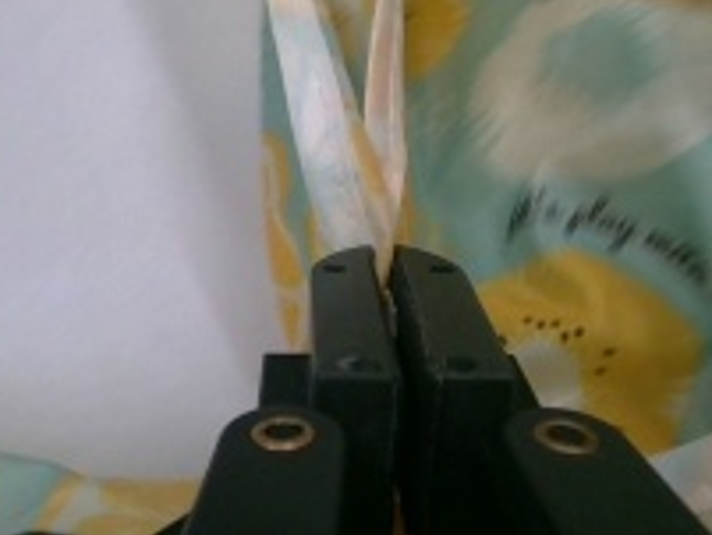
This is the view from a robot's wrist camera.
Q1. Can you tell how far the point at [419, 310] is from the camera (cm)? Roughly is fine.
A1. around 9 cm

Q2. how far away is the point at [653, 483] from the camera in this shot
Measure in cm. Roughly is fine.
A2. around 6 cm

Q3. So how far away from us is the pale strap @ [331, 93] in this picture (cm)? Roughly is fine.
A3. around 12 cm

